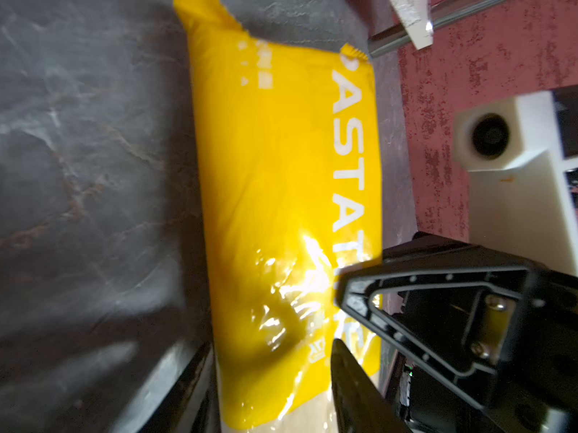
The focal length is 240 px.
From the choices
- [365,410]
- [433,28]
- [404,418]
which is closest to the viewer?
[365,410]

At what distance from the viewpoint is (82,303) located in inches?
3.00

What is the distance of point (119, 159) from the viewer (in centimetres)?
8.6

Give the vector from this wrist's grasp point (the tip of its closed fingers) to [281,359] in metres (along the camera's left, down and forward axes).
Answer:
(-0.004, 0.004, 0.006)

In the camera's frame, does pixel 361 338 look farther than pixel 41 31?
Yes

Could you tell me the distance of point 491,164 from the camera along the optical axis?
5.08 inches

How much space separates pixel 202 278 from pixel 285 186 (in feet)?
0.192

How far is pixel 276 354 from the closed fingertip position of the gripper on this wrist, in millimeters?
5

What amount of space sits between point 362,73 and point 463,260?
0.091m

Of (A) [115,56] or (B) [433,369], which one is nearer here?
(A) [115,56]

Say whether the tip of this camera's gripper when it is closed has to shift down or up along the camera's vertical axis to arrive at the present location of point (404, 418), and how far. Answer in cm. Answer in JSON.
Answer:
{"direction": "down", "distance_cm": 17.7}

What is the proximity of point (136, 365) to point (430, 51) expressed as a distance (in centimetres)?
59.2

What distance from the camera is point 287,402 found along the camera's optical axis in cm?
10.3

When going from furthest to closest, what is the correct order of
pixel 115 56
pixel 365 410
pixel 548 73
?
pixel 548 73
pixel 115 56
pixel 365 410

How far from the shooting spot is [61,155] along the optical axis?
7.3cm

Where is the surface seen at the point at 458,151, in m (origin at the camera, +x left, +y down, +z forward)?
(-0.094, -0.034, 0.142)

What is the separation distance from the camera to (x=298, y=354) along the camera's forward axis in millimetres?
103

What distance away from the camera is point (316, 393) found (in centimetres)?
11.0

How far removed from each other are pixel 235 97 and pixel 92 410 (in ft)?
0.361

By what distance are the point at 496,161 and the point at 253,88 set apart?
0.123 meters

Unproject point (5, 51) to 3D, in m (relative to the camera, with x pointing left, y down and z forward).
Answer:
(0.081, -0.044, 0.064)

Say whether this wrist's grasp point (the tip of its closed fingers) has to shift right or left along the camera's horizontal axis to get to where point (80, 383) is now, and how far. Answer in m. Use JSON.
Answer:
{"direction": "left", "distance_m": 0.061}

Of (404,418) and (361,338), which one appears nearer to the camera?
(361,338)

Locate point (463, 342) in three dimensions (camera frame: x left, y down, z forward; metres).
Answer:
(-0.081, 0.055, 0.120)

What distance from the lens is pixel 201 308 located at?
11.2 cm

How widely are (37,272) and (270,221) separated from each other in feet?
0.241

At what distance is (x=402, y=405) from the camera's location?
312 mm
